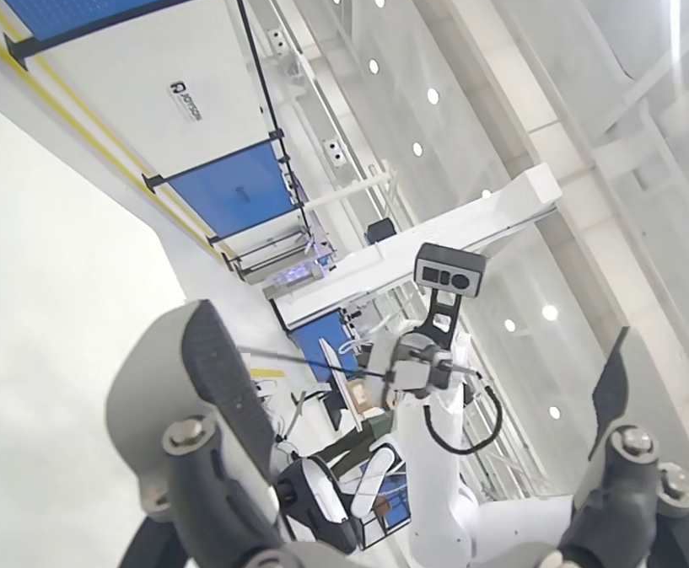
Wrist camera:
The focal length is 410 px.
Is the spot at pixel (481, 46) at less than 27 feet from the camera? Write 1 for yes and 0 for no.

1

What is the depth value of the spot at pixel (30, 501)? Roughly is fine.

roughly 1 foot

What is the distance between the camera and the spot at pixel (406, 87)? Roughly is fine.

roughly 18 feet

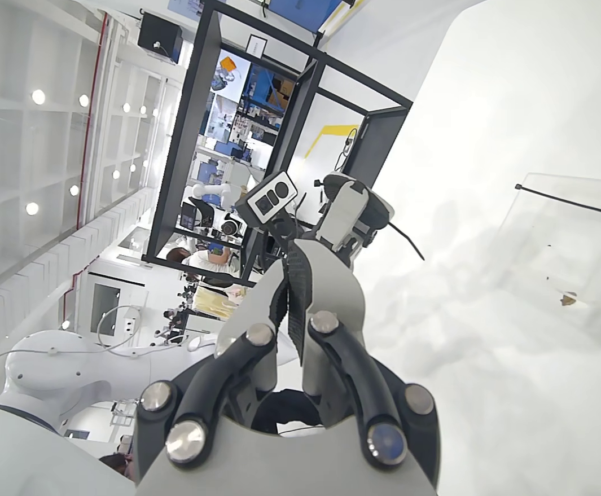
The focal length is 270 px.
Is the spot at pixel (328, 284) at less than 0.44 feet from the camera? Write 1 for yes and 0 for no.

1

What is the depth value of the spot at pixel (129, 235)? Roughly is fine.

roughly 15 feet

What is the distance between the camera and the spot at pixel (22, 434)? Roughly is fine.

roughly 1 foot

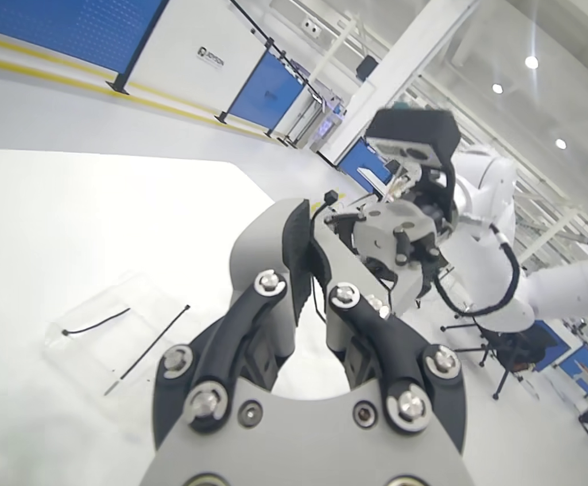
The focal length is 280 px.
Is the spot at pixel (514, 15) at less than 5 feet from the camera? Write 1 for yes and 0 for no.

0

What is the depth value of the spot at pixel (583, 402)? Roughly is fine.

roughly 12 feet

What is the distance between the camera and the spot at pixel (335, 18)? Roughly is fine.

roughly 15 feet

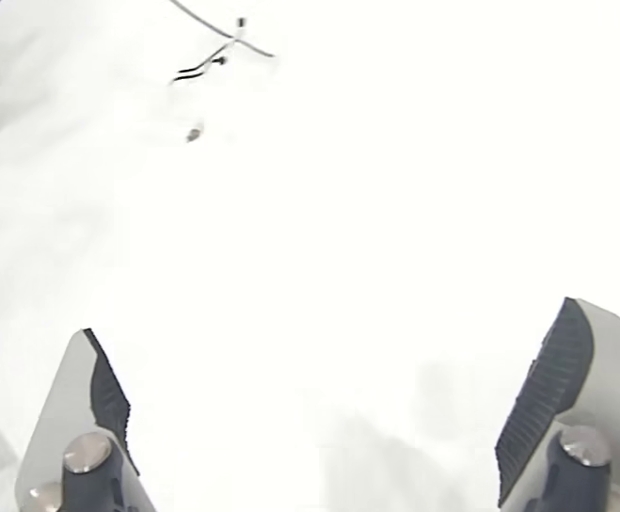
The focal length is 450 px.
Is the spot at pixel (433, 195) at less than 0.5 feet from the camera? Write 1 for yes and 0 for no.

0

